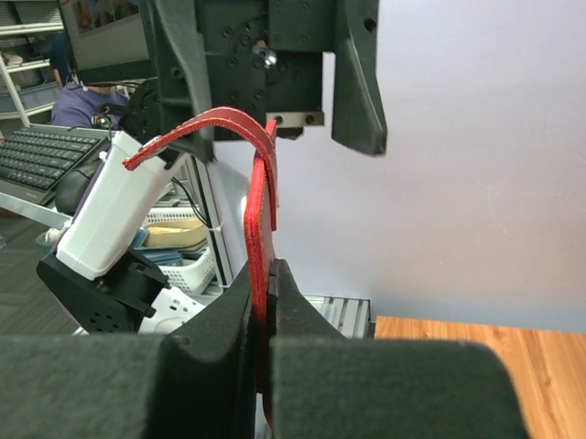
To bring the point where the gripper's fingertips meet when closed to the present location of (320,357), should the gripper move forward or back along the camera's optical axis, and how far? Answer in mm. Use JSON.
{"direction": "back", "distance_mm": 116}

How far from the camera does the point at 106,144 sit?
0.608 meters

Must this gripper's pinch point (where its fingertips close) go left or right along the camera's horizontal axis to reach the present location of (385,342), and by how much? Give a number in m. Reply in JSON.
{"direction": "right", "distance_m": 0.017}

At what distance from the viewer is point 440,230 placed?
26.73 inches

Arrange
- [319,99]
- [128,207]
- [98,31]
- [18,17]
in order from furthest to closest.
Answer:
[18,17] > [98,31] > [128,207] > [319,99]

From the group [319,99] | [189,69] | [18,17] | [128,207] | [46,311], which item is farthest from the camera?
[18,17]

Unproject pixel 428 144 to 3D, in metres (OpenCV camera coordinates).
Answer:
(0.212, -0.118, 0.618)

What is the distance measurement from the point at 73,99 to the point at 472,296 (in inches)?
50.76

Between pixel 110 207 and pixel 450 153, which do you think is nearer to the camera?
pixel 110 207

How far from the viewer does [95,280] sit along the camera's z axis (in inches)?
16.36

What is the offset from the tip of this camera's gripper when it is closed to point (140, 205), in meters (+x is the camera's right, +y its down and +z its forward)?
(-0.134, -0.032, 0.218)

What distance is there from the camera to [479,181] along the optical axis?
0.623 metres

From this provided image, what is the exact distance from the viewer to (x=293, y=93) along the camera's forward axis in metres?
0.239

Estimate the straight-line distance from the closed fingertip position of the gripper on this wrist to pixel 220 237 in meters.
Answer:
0.653

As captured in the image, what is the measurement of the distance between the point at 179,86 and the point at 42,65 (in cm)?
430.7

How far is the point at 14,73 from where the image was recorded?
11.182 ft

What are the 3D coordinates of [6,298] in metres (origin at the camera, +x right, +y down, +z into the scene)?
(-1.772, 0.491, 2.382)

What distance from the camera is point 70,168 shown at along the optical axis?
566 mm

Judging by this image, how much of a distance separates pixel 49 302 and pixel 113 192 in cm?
237.3

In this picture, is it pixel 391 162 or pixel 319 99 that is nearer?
pixel 319 99

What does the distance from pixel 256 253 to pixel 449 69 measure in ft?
1.829

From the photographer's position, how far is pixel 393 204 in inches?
26.83

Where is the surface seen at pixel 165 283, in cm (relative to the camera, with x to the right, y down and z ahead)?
(-15.4, 7.8, 47.2)

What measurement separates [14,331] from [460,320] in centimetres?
228.7

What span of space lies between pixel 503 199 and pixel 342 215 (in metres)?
0.259

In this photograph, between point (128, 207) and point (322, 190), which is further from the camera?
point (322, 190)

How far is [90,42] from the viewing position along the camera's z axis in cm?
62.9
